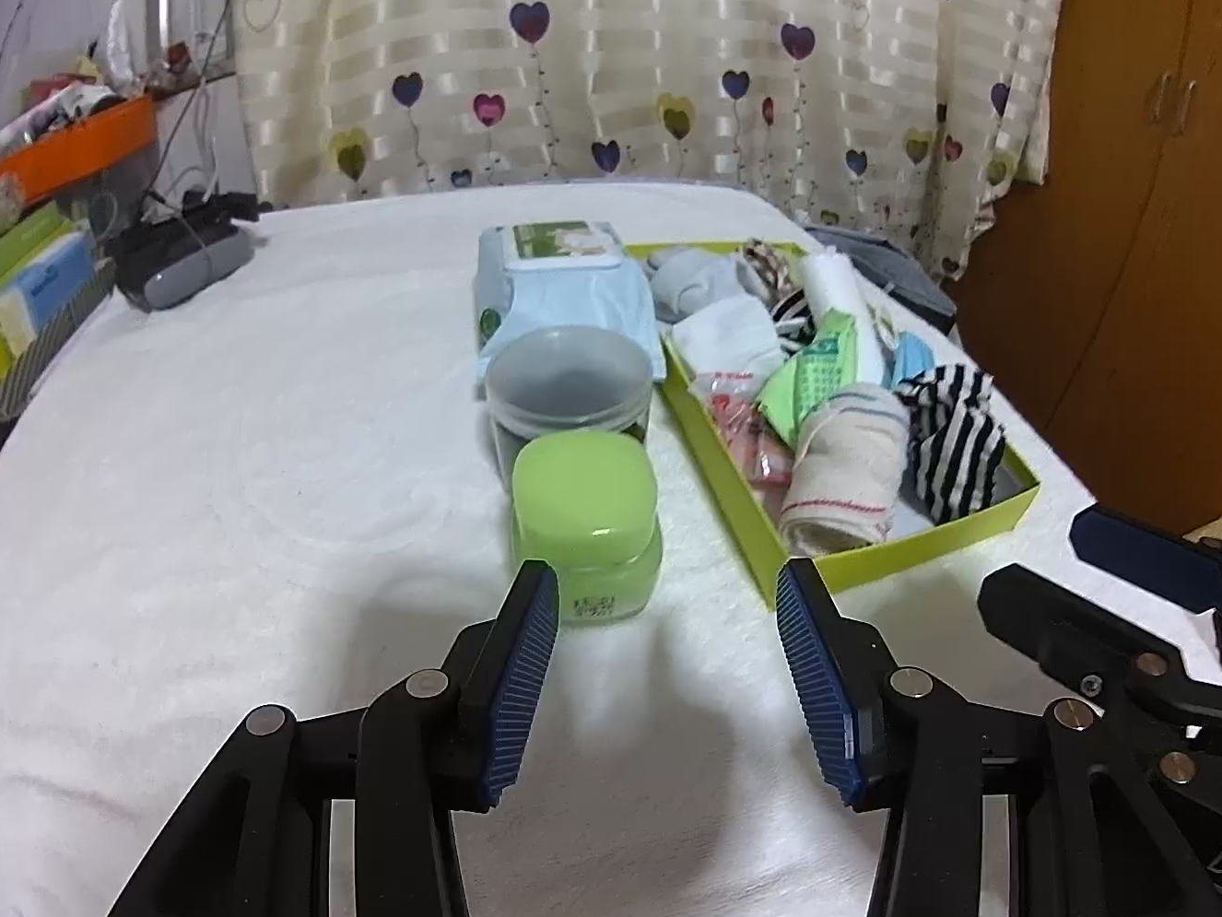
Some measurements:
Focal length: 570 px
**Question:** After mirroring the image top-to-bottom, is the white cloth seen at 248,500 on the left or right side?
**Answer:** Left.

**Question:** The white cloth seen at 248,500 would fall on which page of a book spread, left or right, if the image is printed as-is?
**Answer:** Left.

